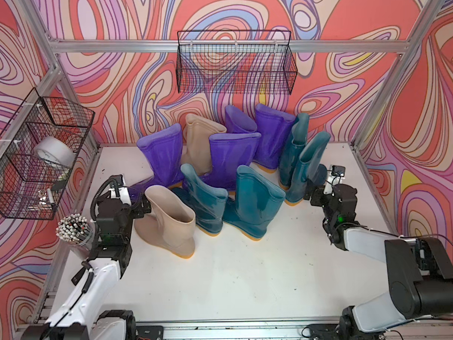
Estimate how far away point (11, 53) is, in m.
0.758
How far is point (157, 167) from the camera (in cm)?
94.1
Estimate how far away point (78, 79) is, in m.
1.012
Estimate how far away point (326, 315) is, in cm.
80.7
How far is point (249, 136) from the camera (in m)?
0.891
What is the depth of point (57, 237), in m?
0.759
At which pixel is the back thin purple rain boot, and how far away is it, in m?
(236, 120), 0.982 m
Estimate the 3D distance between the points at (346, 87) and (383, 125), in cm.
21.9
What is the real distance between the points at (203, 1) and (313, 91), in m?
0.523
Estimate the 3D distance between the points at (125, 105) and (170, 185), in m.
0.388
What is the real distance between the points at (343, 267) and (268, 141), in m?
0.489
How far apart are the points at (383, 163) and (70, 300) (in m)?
1.127
